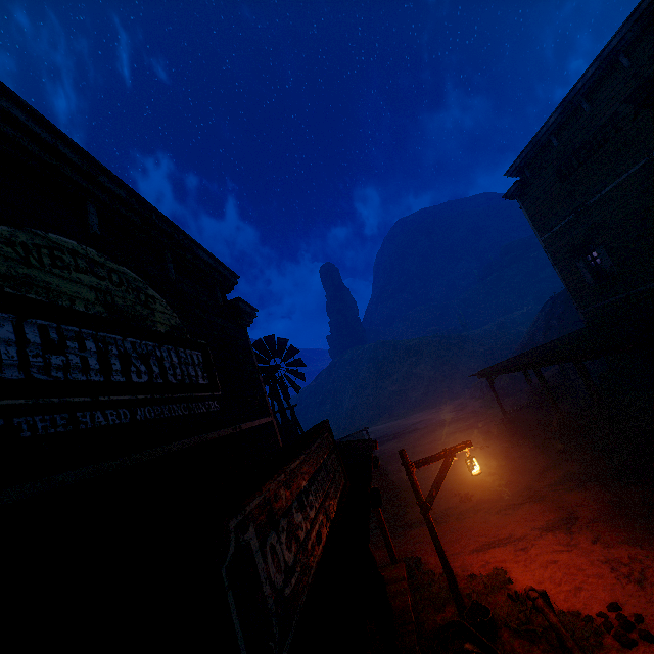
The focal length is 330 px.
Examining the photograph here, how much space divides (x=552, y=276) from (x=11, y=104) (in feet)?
251

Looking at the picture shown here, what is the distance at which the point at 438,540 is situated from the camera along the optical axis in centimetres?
696

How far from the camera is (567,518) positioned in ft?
28.7

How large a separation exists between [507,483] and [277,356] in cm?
1004

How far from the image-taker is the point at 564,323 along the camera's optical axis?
30.9 meters

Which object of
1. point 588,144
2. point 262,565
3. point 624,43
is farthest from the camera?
point 588,144

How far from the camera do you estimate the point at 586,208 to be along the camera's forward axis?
45.3 ft

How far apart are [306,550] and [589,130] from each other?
17349 mm

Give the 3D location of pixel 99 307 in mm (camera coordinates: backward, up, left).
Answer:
(-4004, 244, 2784)

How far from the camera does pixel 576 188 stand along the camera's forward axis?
45.7 feet

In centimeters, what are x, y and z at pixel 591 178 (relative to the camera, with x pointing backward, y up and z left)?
(-1323, 601, -1068)

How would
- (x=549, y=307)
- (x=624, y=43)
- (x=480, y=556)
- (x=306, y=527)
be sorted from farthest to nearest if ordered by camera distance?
(x=549, y=307), (x=624, y=43), (x=480, y=556), (x=306, y=527)

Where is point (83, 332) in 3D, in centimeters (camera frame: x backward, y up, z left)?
(-361, -6, 269)

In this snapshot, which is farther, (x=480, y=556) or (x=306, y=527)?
(x=480, y=556)

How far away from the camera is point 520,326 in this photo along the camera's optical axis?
56750 millimetres

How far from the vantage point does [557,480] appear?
11.0m

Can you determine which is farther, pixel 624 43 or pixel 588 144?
pixel 588 144

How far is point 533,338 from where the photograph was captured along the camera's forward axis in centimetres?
3472

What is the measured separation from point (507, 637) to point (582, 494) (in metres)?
5.73

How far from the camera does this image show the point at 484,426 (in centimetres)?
2217

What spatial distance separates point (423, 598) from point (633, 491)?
6.47 m

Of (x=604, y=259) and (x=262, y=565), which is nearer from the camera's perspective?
(x=262, y=565)

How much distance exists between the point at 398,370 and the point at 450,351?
868 centimetres
